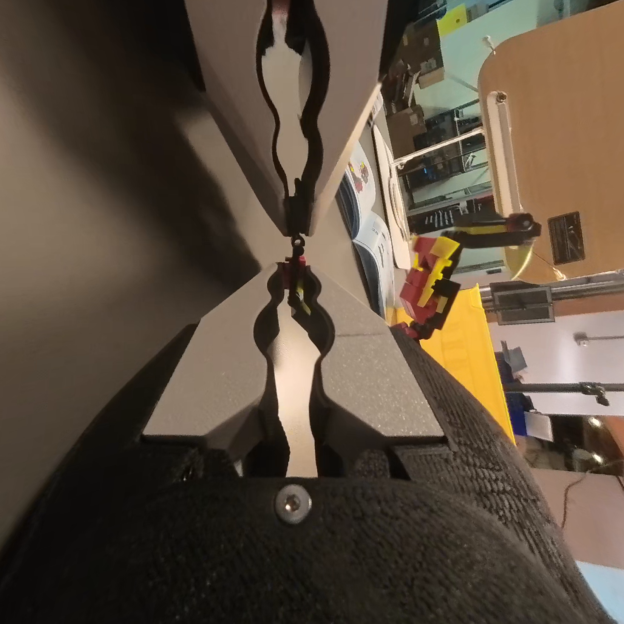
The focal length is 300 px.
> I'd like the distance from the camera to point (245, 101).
Point (245, 101) sits about 0.098 meters away.
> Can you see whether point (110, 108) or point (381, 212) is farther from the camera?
Point (381, 212).
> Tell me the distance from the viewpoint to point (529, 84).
Close to 0.410 meters.
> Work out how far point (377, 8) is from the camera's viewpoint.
Close to 0.090 meters.
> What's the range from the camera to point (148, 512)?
It's roughly 0.050 meters from the lens.
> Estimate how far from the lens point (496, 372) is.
It's 0.331 meters away.
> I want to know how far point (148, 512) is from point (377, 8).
Looks like 0.141 meters.
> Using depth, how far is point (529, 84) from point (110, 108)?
I'd say 0.540 meters.
